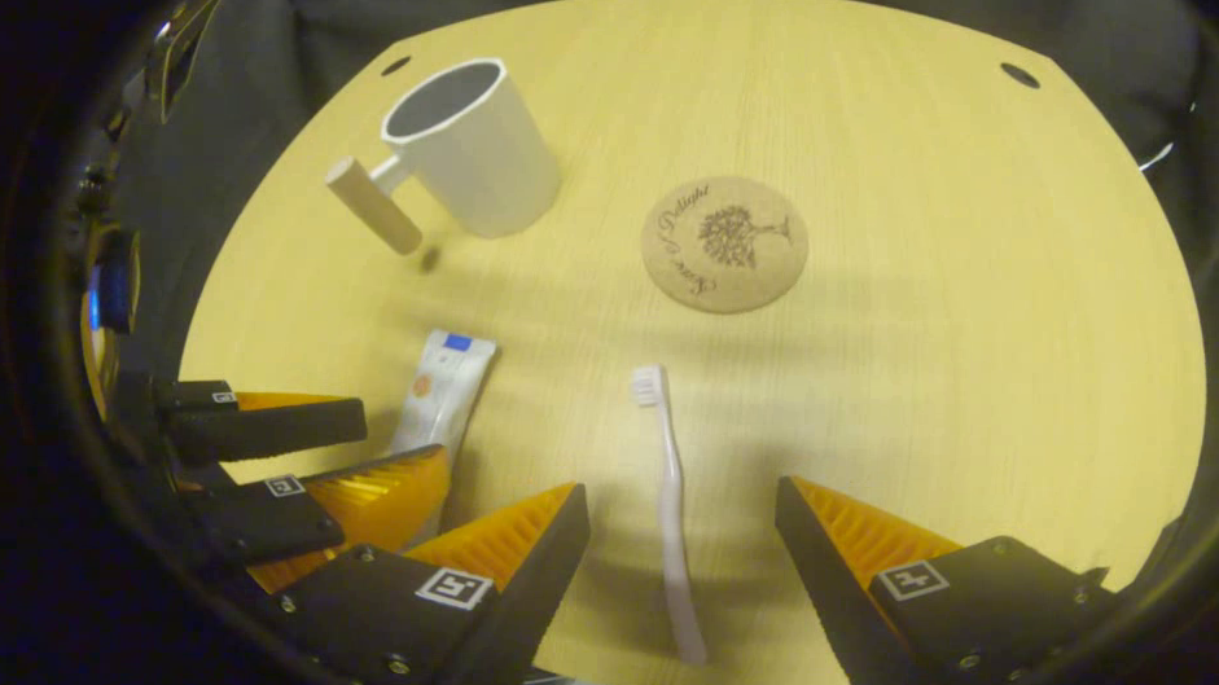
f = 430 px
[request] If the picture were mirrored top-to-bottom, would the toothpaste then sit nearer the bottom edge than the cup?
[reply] No
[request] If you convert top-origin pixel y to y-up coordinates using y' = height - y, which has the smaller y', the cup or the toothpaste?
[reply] The toothpaste
